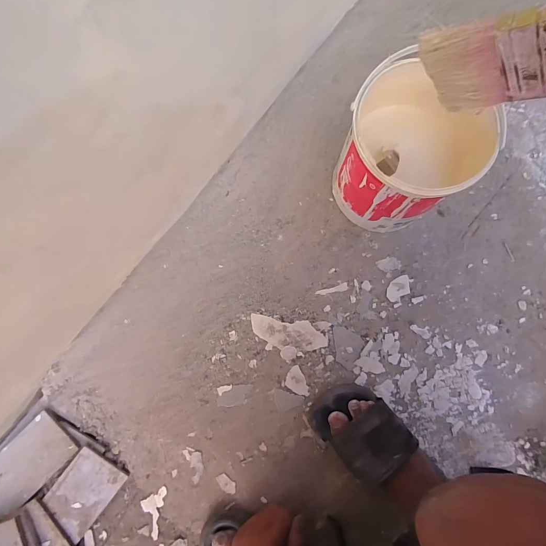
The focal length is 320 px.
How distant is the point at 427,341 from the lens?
20.75 inches

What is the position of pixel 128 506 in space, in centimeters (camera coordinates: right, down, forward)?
(-23.7, 38.5, 52.1)

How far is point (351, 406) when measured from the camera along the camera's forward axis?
1.574 feet

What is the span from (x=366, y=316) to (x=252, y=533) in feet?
1.185

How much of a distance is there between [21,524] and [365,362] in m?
0.586

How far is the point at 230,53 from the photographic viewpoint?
0.416 metres

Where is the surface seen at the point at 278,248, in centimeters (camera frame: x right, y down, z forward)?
(1.0, -4.2, 55.9)

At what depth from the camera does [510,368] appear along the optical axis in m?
0.533

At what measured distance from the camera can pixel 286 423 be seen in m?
0.516

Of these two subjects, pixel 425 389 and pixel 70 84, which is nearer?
pixel 70 84

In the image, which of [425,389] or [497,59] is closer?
[497,59]

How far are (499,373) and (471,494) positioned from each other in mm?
476

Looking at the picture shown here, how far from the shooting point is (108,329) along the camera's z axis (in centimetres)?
53.3

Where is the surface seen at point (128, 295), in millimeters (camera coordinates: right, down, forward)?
(-244, 39, 542)

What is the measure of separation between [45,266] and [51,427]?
1.017ft

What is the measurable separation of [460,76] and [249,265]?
404 mm

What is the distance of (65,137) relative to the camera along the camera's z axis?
0.998ft

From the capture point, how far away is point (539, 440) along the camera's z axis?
0.519m

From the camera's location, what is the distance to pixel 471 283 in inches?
21.35

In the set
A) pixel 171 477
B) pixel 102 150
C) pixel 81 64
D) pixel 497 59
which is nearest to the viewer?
pixel 497 59

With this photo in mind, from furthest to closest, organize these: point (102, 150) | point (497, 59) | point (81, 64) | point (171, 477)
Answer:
point (171, 477)
point (102, 150)
point (81, 64)
point (497, 59)

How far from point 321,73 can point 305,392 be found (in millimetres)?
586

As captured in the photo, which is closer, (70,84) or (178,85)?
(70,84)
